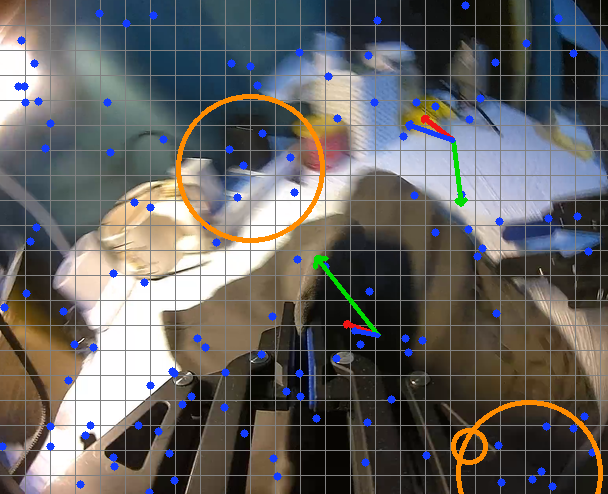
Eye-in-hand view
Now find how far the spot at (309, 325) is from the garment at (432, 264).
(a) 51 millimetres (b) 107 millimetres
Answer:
b
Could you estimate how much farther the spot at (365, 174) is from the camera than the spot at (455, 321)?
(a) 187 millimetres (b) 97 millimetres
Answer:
b
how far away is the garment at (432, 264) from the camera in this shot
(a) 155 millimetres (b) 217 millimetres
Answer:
a
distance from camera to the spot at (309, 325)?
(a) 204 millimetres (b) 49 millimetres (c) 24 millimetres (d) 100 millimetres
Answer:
d
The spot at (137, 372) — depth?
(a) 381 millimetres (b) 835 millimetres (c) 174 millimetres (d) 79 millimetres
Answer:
c
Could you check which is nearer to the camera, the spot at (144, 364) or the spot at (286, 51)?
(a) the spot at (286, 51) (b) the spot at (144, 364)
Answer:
b
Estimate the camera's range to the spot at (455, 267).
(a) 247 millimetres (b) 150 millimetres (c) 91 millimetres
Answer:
b
